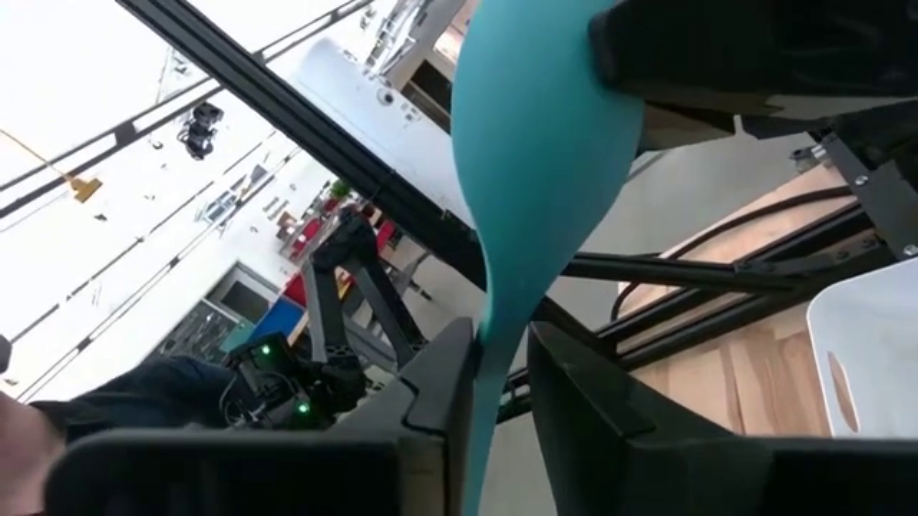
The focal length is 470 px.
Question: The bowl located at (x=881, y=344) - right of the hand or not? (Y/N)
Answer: Y

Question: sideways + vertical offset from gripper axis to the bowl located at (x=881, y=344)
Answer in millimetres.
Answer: The gripper should go 285 mm right and 113 mm down.

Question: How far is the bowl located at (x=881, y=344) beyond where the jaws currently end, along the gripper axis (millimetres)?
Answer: Estimated 186 mm.

